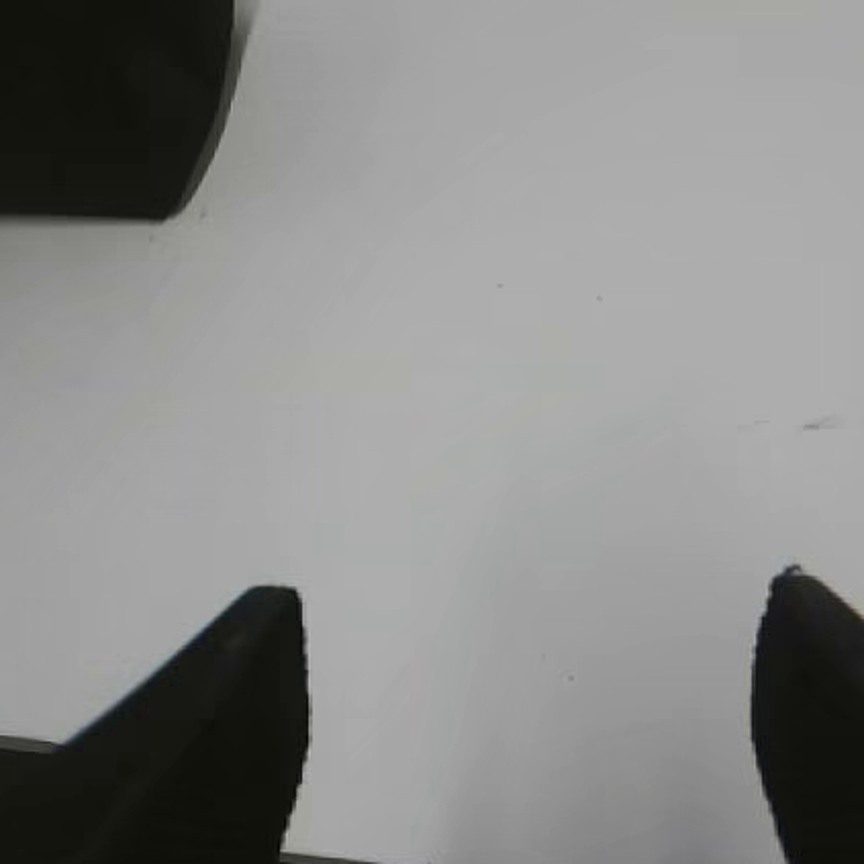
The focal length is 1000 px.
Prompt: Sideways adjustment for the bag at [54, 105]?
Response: 0.182 meters left

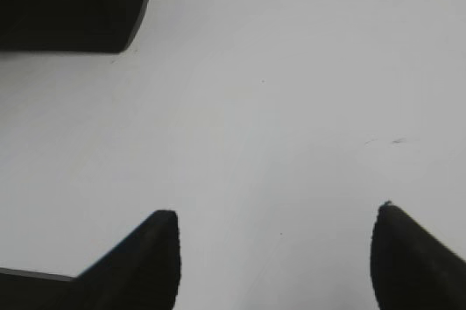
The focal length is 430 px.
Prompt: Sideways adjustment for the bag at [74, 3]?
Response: 0.179 meters left

